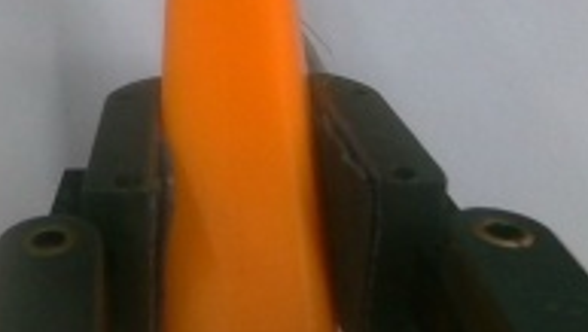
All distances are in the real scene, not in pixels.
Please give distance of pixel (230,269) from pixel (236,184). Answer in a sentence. It's about 1.1 cm.
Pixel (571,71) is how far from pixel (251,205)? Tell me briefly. Looks like 16.8 cm.
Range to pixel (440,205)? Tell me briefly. Roughly 7.8 cm.
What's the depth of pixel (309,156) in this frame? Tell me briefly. Maybe 8.8 cm.
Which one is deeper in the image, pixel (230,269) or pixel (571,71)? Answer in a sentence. Pixel (571,71) is the more distant one.
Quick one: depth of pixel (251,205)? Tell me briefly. About 8.1 cm from the camera.
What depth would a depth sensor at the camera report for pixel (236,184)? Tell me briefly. Depth: 8.2 cm.
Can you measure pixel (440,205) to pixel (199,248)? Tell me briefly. Approximately 2.8 cm.
